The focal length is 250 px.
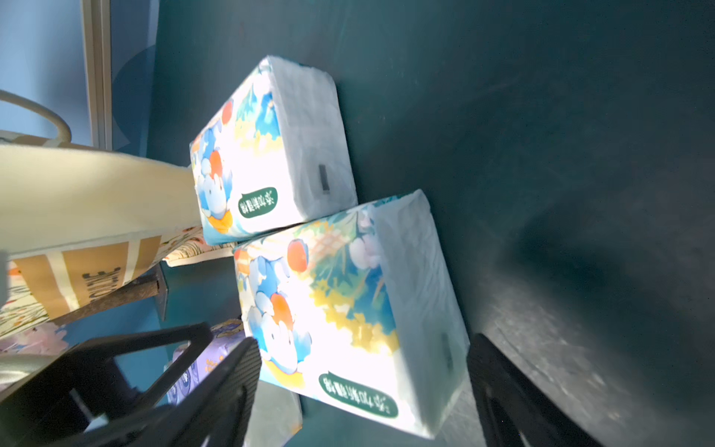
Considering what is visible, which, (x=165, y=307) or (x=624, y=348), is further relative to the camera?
(x=165, y=307)

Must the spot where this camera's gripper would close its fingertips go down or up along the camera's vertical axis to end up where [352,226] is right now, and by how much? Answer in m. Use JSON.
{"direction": "up", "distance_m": 0.047}

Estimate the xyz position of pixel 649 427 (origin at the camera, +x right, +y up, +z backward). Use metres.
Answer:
(0.107, -0.072, -0.092)

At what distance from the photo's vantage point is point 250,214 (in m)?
0.156

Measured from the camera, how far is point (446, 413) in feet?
0.334

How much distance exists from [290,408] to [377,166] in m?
0.231

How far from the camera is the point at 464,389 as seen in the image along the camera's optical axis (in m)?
0.137

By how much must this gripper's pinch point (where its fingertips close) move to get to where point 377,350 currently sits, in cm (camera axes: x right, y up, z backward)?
(0.8, 0.2, -0.3)

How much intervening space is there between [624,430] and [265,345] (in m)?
0.169

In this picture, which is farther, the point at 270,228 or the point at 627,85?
the point at 270,228

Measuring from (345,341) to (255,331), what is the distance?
84 millimetres

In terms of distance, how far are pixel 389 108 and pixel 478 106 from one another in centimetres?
5.0

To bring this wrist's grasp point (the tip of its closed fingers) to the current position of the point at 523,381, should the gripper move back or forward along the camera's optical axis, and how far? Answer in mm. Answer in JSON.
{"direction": "back", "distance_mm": 25}

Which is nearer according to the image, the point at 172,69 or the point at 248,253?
the point at 248,253

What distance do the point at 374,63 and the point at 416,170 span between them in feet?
0.220

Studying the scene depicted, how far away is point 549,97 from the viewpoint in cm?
10.0

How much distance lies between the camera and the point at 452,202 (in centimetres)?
12.9

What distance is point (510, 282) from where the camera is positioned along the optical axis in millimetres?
116

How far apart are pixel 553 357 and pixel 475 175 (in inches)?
3.20

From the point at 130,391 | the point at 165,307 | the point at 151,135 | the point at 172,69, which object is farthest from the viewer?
the point at 165,307

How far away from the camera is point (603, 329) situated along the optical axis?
97 millimetres

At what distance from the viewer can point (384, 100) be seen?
0.149 m

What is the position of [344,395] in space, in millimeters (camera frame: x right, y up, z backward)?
(-5, -75, -112)

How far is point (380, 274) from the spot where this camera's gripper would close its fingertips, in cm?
3.1

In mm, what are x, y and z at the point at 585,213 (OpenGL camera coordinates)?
(89, 1, -97)

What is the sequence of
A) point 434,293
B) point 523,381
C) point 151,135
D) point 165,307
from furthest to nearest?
point 165,307 → point 151,135 → point 434,293 → point 523,381

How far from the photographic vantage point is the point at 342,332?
0.108 meters
